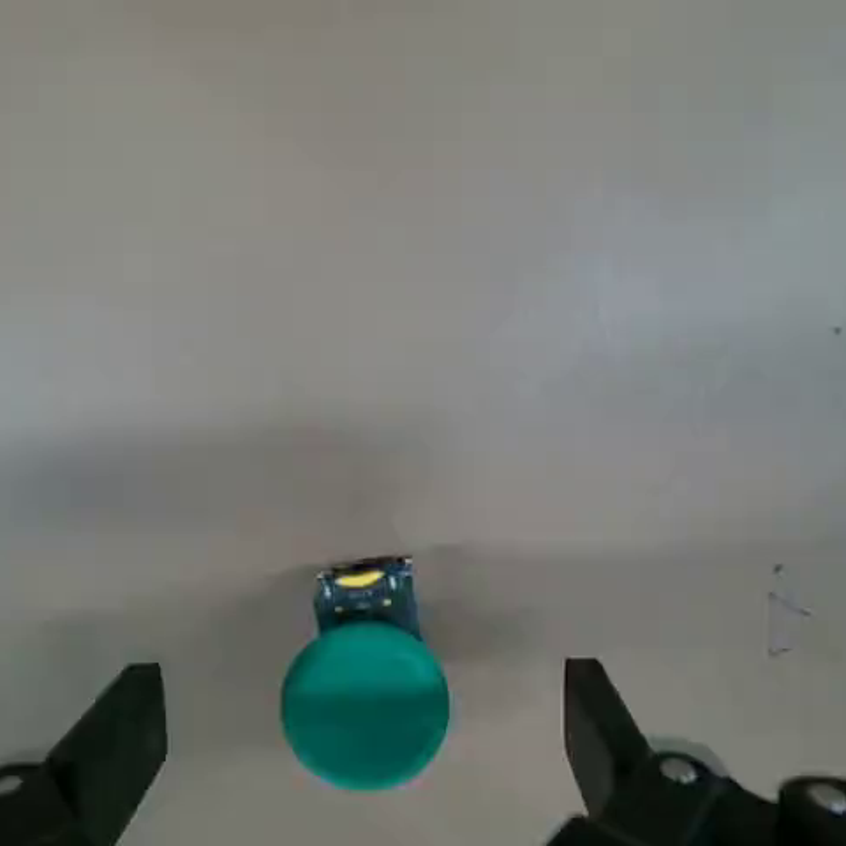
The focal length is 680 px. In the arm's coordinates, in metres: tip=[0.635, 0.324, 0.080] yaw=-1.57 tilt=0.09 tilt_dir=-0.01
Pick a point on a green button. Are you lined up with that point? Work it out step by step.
Green button: pixel (365, 698)
Spot straight below the gripper: (370, 661)
Error right in the picture ≈ -0.001 m
Error up in the picture ≈ -0.009 m
Picture right, in the arm's axes = (cos(yaw), sin(yaw)) = (cos(-1.57), sin(-1.57)) = (0.001, -1.000)
Picture up, in the arm's axes = (-sin(yaw), cos(yaw)) = (1.000, 0.001)
Move = error right × picture right + error up × picture up = -0.001 × (0.001, -1.000) + (-0.009) × (1.000, 0.001) = (-0.009, 0.001) m
Goal = tip + move = (0.635, 0.324) + (-0.009, 0.001) = (0.626, 0.325) m
Length of the move = √((-0.009)² + 0.001²) = 0.009 m
Lined up (within 0.02 m)? 0.009 < 0.02, so yes
